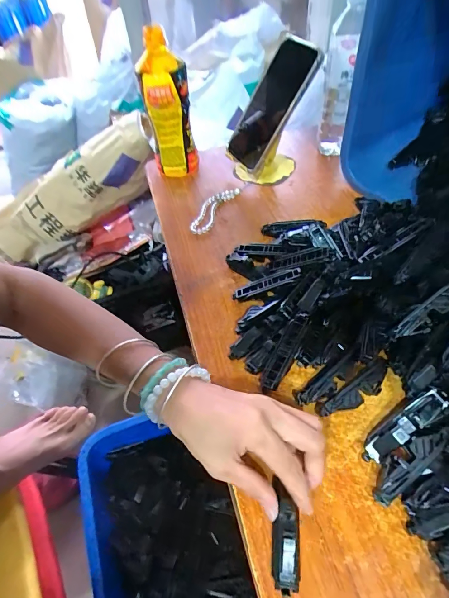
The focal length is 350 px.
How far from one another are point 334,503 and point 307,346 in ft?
0.42

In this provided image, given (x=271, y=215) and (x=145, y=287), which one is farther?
(x=145, y=287)

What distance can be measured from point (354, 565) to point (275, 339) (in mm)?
180

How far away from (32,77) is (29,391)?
1191mm

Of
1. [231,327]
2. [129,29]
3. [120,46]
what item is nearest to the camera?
[231,327]

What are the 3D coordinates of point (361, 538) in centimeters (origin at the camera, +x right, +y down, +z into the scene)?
(9.9, 17.3, 25.1)

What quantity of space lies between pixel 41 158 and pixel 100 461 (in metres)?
1.14

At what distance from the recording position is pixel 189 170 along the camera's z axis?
22.18 inches

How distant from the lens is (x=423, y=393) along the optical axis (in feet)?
0.94

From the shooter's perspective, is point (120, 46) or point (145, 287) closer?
point (145, 287)

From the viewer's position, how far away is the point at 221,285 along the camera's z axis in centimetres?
41.0

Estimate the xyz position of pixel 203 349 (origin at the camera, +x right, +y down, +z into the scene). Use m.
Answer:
(-0.022, 0.053, 0.363)

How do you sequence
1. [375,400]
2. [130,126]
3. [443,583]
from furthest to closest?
[130,126], [375,400], [443,583]

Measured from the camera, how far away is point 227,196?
0.52 metres

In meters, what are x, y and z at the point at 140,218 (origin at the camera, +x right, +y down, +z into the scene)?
(-0.236, -0.228, 0.981)

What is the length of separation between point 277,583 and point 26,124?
1.52 m

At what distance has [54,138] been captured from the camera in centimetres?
123.9

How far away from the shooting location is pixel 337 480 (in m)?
0.28

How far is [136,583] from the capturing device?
52.7 cm

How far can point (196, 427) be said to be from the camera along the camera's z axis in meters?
0.26

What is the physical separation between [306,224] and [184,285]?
0.530 ft

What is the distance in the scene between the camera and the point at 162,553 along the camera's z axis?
0.55 m

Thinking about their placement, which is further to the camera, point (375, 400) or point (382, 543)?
point (375, 400)
